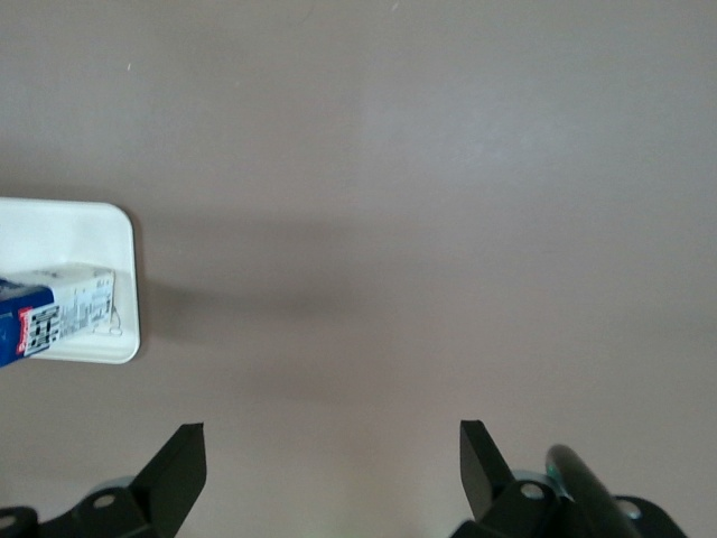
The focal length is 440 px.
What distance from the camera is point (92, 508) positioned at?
0.10 metres

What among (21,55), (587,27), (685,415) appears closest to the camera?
(587,27)

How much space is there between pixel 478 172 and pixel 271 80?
0.883 feet

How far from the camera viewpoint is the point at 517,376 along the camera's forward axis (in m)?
0.57

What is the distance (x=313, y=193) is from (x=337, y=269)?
100mm

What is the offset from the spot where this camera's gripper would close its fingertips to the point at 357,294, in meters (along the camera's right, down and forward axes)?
(0.007, -0.030, 0.396)

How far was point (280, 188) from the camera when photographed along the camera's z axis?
0.54m

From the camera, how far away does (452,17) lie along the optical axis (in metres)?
0.48

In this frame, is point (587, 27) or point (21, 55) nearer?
point (587, 27)

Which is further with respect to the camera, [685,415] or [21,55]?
[685,415]

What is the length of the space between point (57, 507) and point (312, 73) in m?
0.75

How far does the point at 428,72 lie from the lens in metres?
0.50

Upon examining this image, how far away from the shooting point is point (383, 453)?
0.61 m

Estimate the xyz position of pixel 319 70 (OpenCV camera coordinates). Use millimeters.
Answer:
(-48, -235, 505)

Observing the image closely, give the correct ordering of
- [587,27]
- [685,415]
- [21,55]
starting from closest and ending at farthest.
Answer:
[587,27]
[21,55]
[685,415]

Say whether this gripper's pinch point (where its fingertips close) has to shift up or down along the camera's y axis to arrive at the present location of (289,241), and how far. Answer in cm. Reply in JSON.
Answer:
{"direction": "up", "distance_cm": 9.7}

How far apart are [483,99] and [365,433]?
18.00 inches

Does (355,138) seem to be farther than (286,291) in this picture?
No

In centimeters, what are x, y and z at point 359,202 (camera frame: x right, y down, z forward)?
(-0.3, -8.4, 53.5)

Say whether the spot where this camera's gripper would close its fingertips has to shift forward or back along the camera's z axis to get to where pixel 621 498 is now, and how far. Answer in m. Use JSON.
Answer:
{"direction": "back", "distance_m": 0.064}

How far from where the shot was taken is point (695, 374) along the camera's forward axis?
0.55 metres

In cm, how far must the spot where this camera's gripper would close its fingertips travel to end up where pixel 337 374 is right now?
43.0

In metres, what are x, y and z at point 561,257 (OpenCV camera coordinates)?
(0.247, -0.017, 0.531)

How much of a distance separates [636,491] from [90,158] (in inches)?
33.57

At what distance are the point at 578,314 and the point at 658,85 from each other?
0.28 m

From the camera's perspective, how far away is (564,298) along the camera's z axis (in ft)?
1.78

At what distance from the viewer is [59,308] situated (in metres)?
0.48
